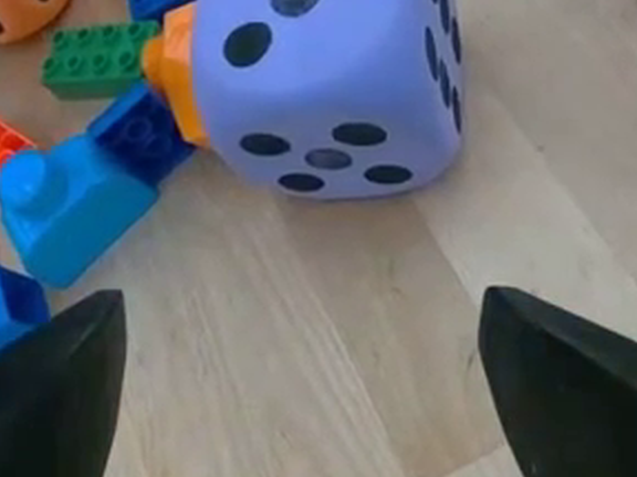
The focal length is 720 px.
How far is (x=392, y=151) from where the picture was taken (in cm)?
23.8

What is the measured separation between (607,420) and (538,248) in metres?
0.182

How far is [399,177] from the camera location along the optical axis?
0.848 ft

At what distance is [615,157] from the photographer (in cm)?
25.6

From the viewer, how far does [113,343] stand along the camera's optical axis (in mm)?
95

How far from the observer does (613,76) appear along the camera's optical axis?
0.871 ft

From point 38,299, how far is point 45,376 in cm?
26.4

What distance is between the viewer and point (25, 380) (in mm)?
71

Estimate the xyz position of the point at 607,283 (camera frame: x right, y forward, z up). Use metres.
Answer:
(0.092, 0.244, -0.014)

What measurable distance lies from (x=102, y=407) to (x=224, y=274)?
205 mm

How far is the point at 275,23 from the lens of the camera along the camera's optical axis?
0.224 m

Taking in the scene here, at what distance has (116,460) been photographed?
11.23 inches

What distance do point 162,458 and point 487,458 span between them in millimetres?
122

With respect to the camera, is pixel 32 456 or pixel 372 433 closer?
pixel 32 456

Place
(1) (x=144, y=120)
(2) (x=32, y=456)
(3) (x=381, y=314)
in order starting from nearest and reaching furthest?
(2) (x=32, y=456) < (3) (x=381, y=314) < (1) (x=144, y=120)

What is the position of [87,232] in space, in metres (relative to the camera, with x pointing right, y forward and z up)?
(-0.102, 0.304, 0.002)

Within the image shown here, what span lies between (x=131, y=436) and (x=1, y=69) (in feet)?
0.762

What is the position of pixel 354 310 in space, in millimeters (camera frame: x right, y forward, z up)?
(12, 271, -26)

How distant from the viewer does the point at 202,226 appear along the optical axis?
1.005 ft

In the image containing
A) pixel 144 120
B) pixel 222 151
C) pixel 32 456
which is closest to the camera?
pixel 32 456

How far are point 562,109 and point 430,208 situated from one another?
0.193ft

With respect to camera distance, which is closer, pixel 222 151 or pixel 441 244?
pixel 222 151
